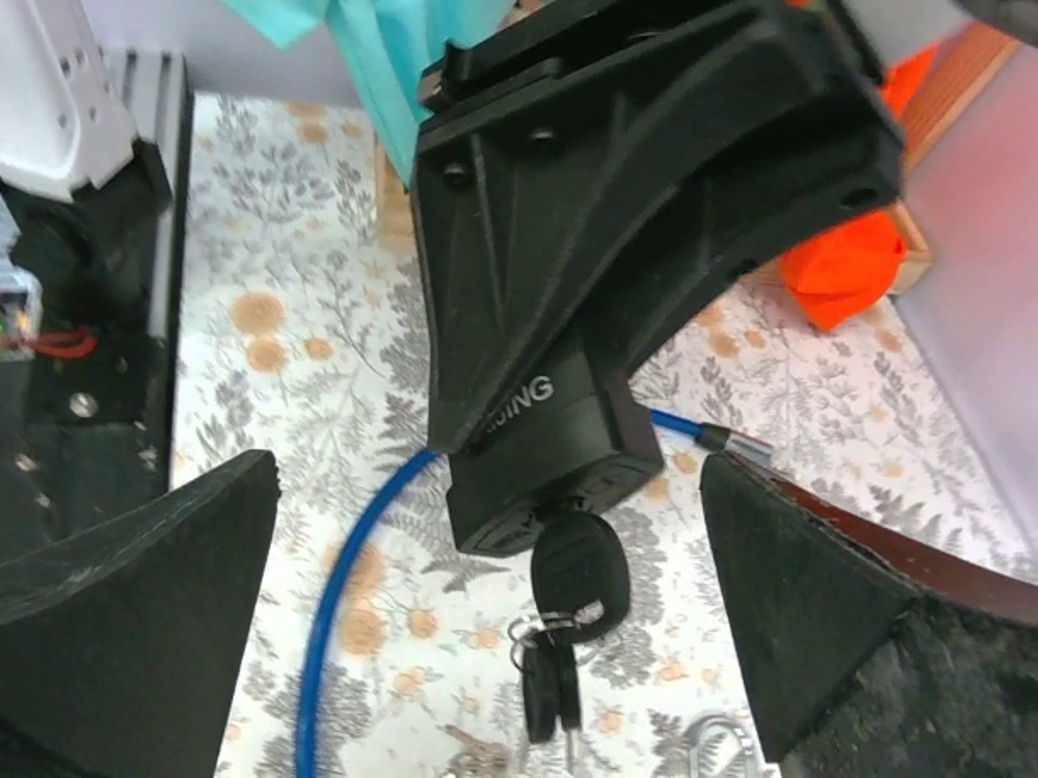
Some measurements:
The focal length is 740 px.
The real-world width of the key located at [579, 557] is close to 22 millimeters.
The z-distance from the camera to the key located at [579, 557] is 161 millimeters.
